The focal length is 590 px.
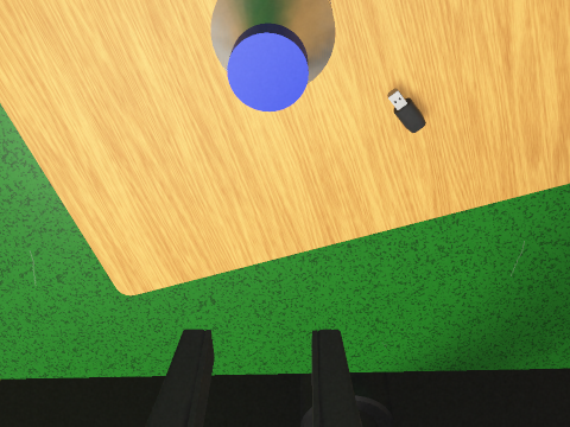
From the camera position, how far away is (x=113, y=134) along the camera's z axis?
421mm

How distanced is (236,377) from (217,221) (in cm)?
36.3

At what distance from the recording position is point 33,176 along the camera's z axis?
0.444 m

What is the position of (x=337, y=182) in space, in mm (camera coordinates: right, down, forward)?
(40, -24, 438)

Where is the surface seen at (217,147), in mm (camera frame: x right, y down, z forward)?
(-48, -48, 425)

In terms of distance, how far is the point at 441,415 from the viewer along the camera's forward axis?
69.4 centimetres

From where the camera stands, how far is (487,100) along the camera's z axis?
0.401 meters

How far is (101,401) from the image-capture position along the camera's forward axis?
735 mm

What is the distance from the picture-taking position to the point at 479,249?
472mm

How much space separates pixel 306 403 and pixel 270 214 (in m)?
0.212

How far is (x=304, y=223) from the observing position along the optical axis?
459mm

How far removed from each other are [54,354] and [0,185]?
0.177 metres

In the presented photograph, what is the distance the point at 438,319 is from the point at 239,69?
36.5cm

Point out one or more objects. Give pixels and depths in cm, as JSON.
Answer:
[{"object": "bottle", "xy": [272, 48], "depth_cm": 21.1}, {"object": "plug", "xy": [406, 112], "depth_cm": 39.3}]

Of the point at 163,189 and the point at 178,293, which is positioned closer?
the point at 163,189

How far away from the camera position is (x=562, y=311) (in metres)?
0.506

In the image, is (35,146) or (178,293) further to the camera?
(178,293)
